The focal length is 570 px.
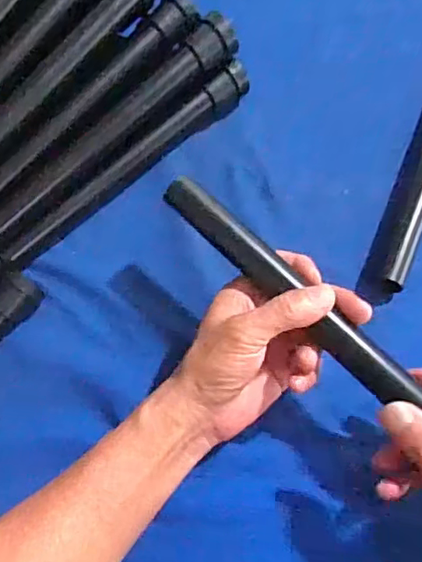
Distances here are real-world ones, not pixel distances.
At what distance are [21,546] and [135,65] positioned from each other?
35.8 cm

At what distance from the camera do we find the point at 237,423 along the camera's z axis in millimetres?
388

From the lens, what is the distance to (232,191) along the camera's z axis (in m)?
0.485

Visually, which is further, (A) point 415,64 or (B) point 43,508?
(A) point 415,64

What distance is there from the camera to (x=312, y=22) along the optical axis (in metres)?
0.539

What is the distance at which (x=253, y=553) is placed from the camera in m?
0.407

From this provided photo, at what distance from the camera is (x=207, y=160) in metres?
0.487

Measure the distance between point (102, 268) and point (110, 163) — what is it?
3.30 inches

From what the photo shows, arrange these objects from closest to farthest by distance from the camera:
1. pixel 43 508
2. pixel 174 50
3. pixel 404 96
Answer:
pixel 43 508
pixel 174 50
pixel 404 96

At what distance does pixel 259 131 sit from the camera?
0.500 metres

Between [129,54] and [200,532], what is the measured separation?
0.367 m

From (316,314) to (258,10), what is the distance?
318mm

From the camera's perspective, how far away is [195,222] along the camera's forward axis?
1.298 feet

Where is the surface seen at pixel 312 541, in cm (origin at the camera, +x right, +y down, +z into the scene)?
(7.1, 18.7, 40.3)

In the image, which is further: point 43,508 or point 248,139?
point 248,139

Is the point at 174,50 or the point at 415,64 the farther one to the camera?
the point at 415,64

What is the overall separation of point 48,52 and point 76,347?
0.747 ft

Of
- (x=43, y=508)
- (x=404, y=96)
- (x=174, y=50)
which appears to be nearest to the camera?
(x=43, y=508)

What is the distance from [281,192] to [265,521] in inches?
10.17

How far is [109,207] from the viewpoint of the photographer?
0.471m

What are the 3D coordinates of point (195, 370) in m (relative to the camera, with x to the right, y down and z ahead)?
(-0.011, 0.060, 0.366)

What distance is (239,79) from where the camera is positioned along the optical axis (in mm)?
485

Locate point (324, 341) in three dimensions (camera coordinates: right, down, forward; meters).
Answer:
(0.071, 0.042, 0.383)
